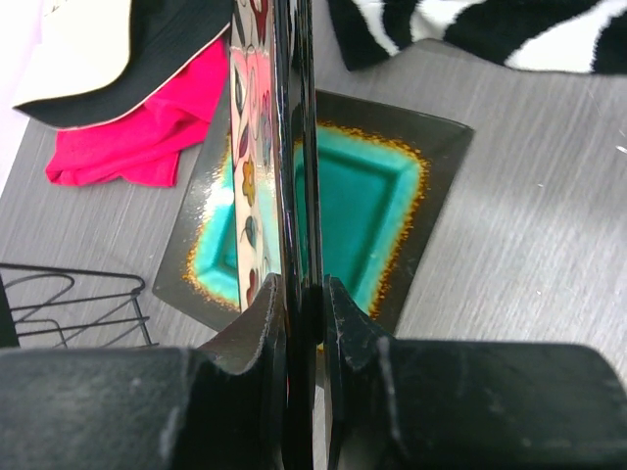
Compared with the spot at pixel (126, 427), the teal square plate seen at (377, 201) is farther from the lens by 256mm.
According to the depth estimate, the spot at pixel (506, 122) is 283mm from the camera.
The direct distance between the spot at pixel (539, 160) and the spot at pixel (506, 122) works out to 37mm.
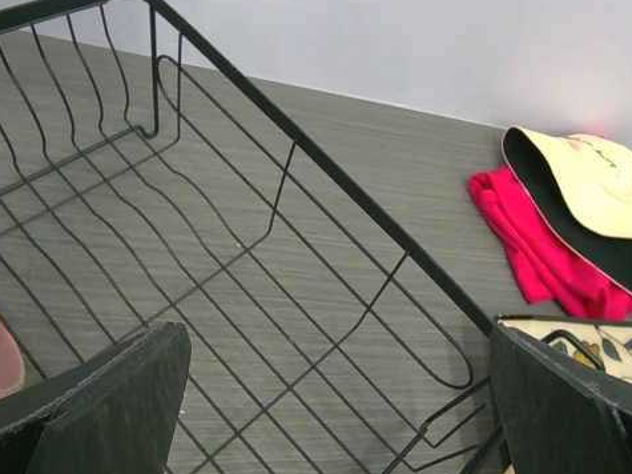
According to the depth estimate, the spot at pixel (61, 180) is 487mm from the camera.
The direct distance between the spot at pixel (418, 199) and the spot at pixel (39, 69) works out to 412mm.
